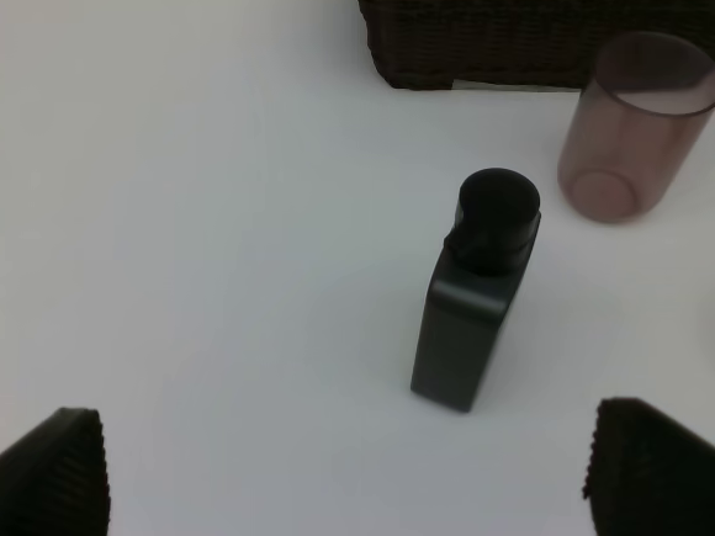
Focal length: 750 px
Which way must you shift to be aligned with the cup: left or right?
right

L/R offset to the pump bottle from the tips (cm)?
right: 5.6 cm

If the hand keeps moving straight where it points, how far until the fingertips are level with the cup (cm)?
~26.8 cm

